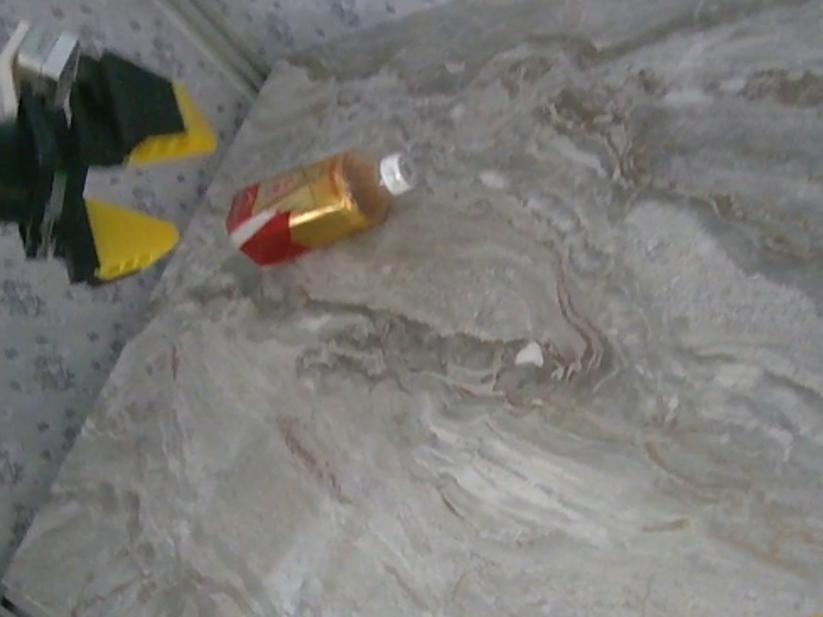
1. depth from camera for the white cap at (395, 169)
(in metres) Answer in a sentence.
Along the camera's viewing axis, the white cap at (395, 169) is 0.532 metres out.
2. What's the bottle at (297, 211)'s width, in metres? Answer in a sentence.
To grasp the bottle at (297, 211), the gripper must open about 0.065 metres.
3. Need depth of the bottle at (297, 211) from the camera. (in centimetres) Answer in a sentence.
The bottle at (297, 211) lies at roughly 56.3 centimetres from the camera.
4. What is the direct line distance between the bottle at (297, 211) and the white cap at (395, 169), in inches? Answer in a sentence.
Measured in 3D, the distance from the bottle at (297, 211) to the white cap at (395, 169) is 3.8 inches.
